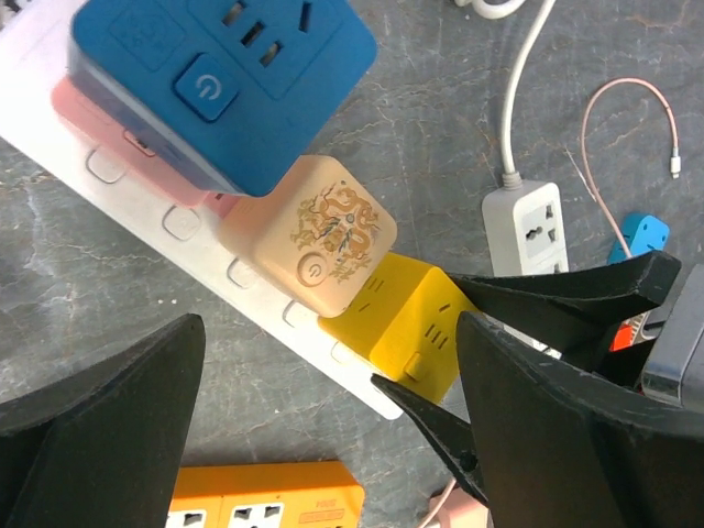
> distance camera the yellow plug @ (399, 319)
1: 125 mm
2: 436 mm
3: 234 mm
3
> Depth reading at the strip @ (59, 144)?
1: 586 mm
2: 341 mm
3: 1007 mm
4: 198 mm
4
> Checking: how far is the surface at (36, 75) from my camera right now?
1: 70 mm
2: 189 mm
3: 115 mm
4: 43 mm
2
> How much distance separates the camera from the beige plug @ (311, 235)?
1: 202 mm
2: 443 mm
1
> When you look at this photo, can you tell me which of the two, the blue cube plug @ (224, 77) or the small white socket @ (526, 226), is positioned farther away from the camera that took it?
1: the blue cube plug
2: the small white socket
2
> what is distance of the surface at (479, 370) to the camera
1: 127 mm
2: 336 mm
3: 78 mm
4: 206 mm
1
